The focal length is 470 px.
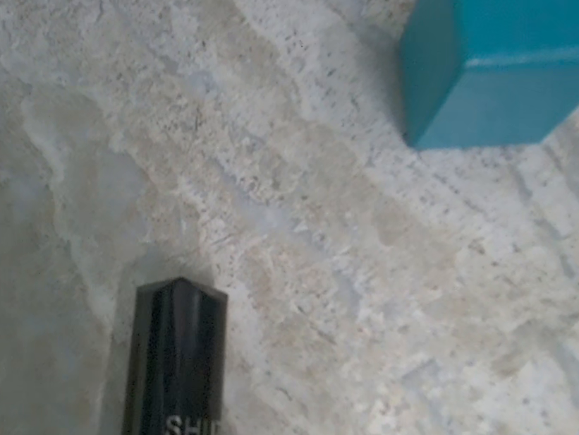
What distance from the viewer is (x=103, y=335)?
10.5 cm

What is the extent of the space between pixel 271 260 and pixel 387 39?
0.207 ft

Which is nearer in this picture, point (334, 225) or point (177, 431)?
point (177, 431)

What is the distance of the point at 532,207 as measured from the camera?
0.413ft

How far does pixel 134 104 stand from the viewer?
0.13m

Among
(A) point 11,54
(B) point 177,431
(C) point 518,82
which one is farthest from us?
(A) point 11,54

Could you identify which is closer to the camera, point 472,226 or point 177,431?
point 177,431

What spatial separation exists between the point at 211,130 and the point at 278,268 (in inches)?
1.52

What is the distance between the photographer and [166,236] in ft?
0.38

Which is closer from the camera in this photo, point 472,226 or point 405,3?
point 472,226

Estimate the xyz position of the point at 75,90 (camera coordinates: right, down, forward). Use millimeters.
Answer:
(-59, -33, 127)

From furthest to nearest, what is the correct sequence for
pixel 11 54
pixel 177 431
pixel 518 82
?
pixel 11 54 → pixel 518 82 → pixel 177 431

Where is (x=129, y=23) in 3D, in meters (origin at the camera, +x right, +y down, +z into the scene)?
(-0.046, -0.051, 0.136)

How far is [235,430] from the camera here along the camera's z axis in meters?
0.10

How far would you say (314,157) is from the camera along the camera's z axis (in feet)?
0.41

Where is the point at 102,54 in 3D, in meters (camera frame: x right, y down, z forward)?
(-0.053, -0.043, 0.132)

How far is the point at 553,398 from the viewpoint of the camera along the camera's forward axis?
11.1 cm

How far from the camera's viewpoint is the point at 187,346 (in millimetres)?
90

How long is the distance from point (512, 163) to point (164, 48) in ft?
0.30

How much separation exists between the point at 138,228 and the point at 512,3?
0.09 m

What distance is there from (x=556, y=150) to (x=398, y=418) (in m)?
0.07

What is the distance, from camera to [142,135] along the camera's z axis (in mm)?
124

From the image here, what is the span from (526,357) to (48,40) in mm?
142
